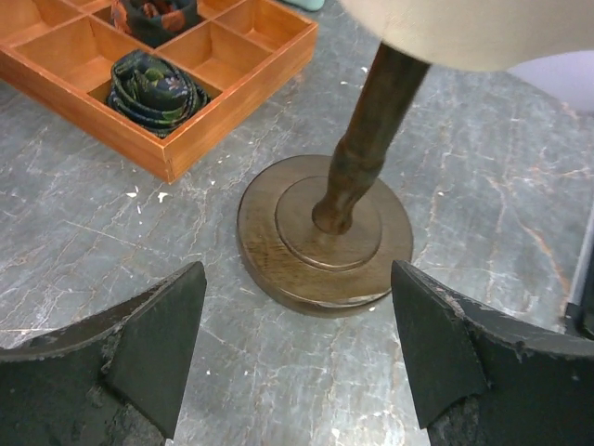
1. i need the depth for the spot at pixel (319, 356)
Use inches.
10.6 inches
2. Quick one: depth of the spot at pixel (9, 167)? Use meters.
0.303 meters
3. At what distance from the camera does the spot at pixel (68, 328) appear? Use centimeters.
8.5 centimeters
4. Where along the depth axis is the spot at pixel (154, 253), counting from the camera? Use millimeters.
288 millimeters
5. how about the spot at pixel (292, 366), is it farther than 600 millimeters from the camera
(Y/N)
N
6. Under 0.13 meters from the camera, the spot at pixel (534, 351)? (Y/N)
Y
